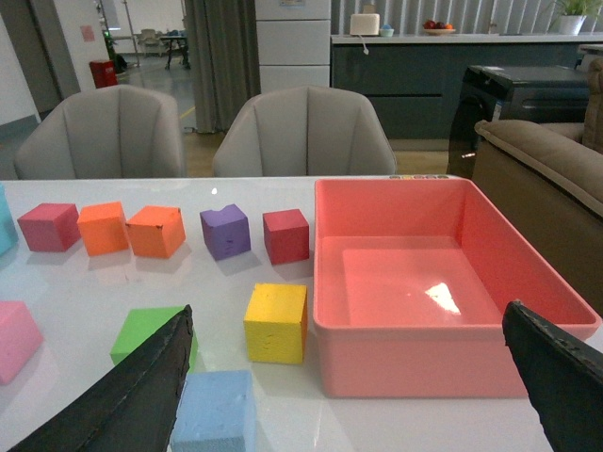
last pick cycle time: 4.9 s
Which one's nearer, the point at column 151, row 129 or the rough blue block at column 215, row 411?
Answer: The rough blue block at column 215, row 411 is nearer the lens.
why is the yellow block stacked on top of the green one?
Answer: It isn't stacked, the yellow block sits on the table to the right of the green one.
What depth does the camera see the point at column 320, row 88 at? Round it.
Answer: Somewhere near 108 centimeters.
What is the direct line distance between the point at column 489, row 319 and the rough blue block at column 215, row 411? Round it.
Answer: About 35 centimeters apart.
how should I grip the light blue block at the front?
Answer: squeeze gently on two opposite sides
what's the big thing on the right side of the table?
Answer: an empty red bin
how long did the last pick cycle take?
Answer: The last pick cycle took 4.9 s.
